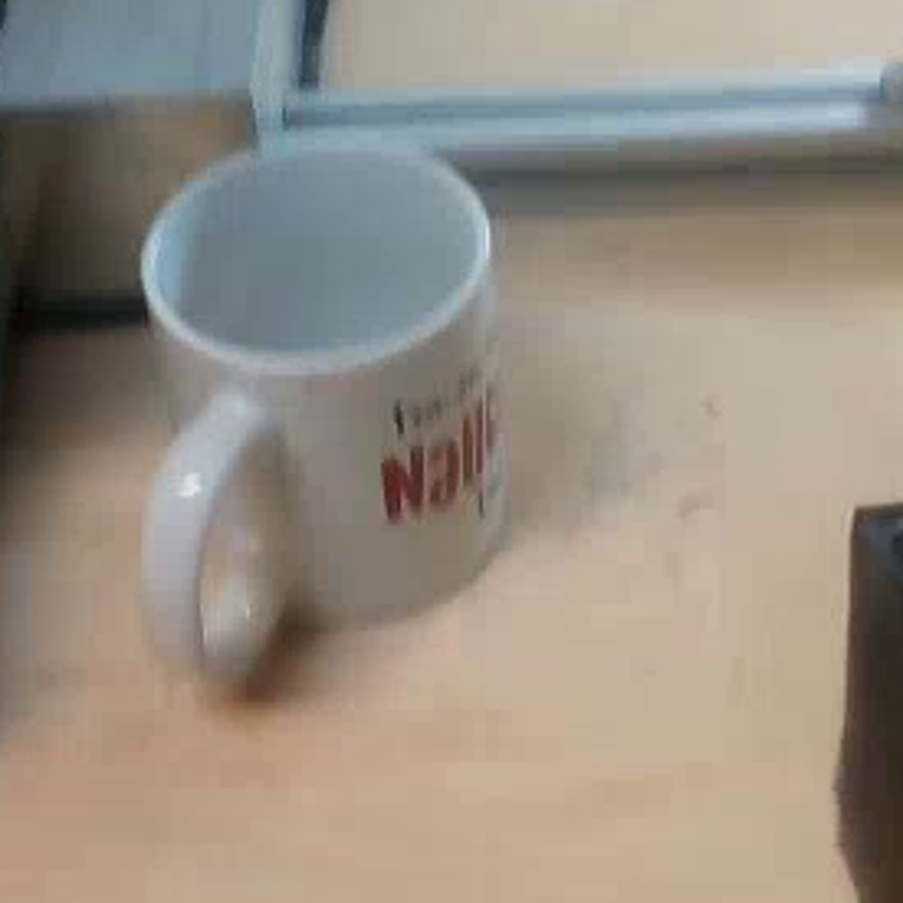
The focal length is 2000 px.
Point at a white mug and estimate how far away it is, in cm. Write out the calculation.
Position in the image: (316, 277)
Edges: (323, 149), (323, 622)
Size in the image = 622 − 149 = 473 px
True size ≈ 11.7 cm
Distance = focal length × true size ÷ size in the image = 2000 × 11.7 ÷ 473 = 49.5 cm
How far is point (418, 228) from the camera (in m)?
0.49
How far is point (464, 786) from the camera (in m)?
0.46
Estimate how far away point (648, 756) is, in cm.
45.9
